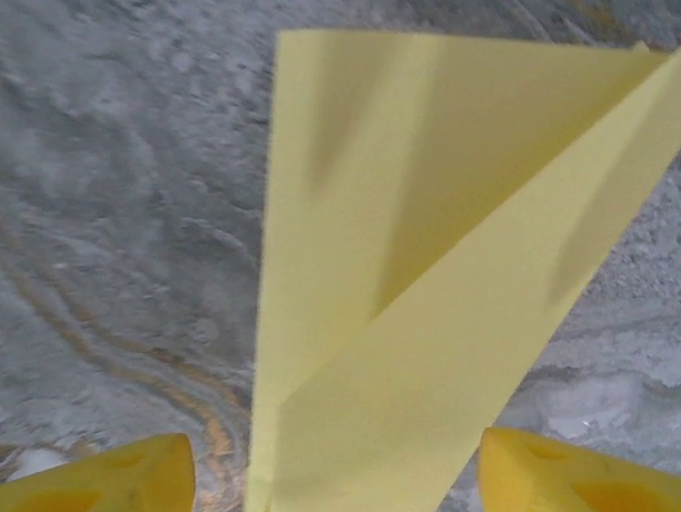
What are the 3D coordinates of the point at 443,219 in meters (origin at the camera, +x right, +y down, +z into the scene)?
(0.023, -0.008, 0.112)

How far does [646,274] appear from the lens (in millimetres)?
121

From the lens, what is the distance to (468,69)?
0.108 m

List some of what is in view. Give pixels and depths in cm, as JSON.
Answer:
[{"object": "plane", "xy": [434, 344], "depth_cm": 11.5}]

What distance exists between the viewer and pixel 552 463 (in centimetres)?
7.5

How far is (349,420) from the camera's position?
117 millimetres

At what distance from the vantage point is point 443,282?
0.369 feet

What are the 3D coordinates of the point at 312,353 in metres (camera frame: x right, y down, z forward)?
(-0.007, 0.022, 0.116)

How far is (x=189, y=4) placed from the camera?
4.05 inches

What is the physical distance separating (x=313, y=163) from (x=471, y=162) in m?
0.034

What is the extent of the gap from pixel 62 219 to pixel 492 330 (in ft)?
0.322

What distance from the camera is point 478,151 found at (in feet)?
0.362

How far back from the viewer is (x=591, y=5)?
109 mm

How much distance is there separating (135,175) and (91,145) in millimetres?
11

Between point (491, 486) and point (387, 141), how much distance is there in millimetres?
71
